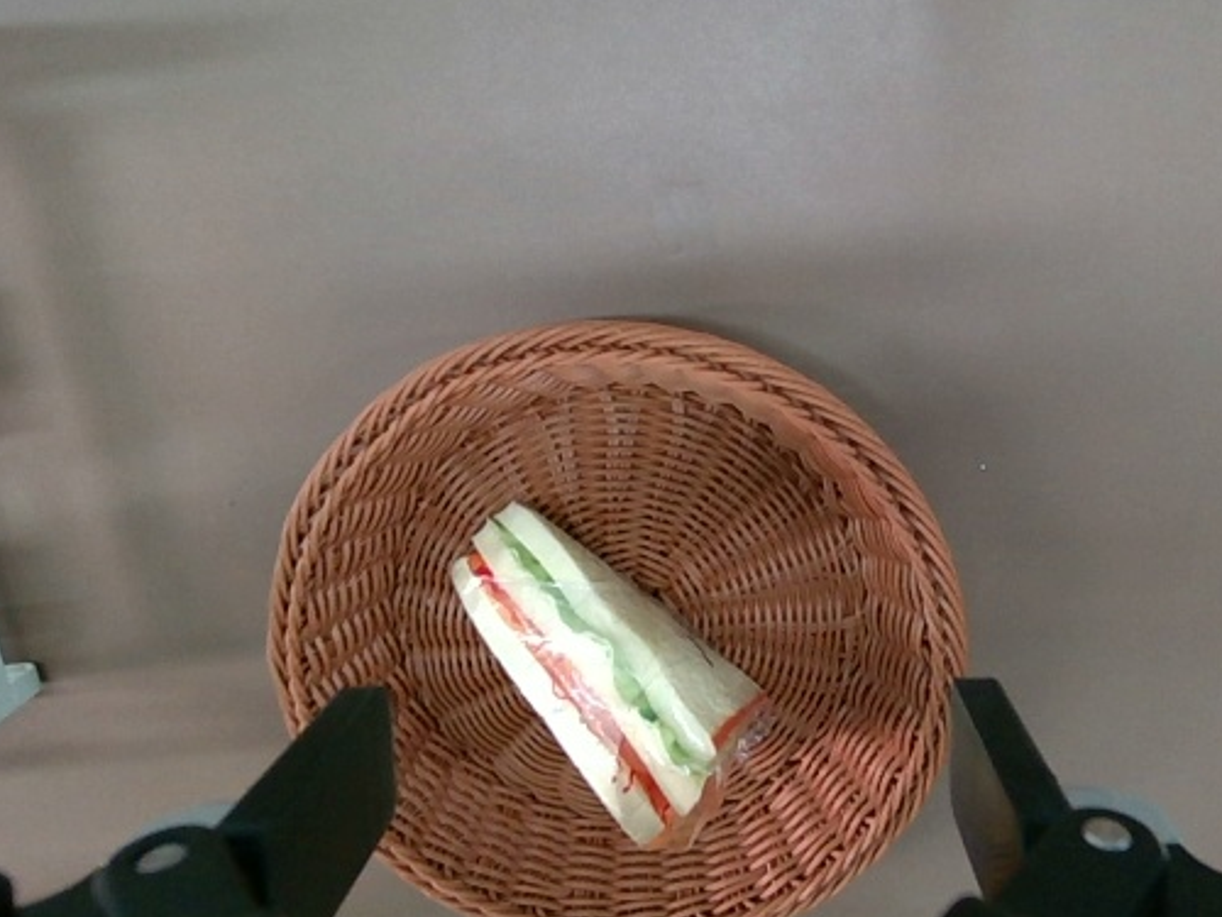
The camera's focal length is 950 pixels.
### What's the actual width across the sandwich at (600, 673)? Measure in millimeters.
66 millimeters

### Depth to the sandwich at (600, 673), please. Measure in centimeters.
36.3 centimeters

